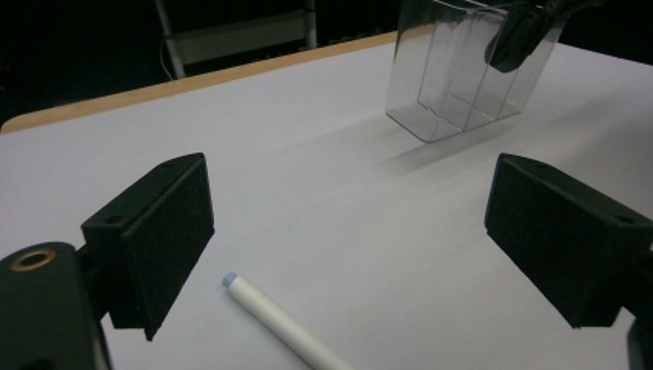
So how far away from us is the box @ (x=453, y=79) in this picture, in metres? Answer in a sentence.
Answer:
The camera is separated from the box @ (x=453, y=79) by 0.264 metres.
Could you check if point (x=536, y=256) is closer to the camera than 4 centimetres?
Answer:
no
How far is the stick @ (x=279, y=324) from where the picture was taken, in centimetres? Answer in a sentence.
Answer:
The z-distance from the camera to the stick @ (x=279, y=324) is 19.2 centimetres.
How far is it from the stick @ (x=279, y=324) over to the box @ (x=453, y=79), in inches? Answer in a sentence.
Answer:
The actual distance between the stick @ (x=279, y=324) and the box @ (x=453, y=79) is close to 8.7 inches.
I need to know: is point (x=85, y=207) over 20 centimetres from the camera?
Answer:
yes
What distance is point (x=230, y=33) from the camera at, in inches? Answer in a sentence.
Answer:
Looking through the camera, point (x=230, y=33) is about 68.2 inches away.
